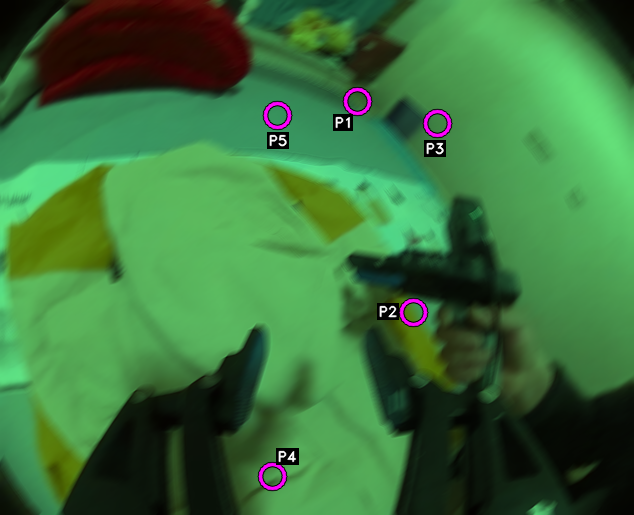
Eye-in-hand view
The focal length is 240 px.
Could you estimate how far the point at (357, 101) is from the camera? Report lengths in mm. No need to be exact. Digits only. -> 1091
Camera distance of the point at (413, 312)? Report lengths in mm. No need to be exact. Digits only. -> 430
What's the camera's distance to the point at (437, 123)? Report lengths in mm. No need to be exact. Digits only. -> 1037
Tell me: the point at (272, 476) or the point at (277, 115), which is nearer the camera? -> point at (272, 476)
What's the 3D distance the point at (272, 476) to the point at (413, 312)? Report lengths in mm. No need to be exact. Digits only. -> 364
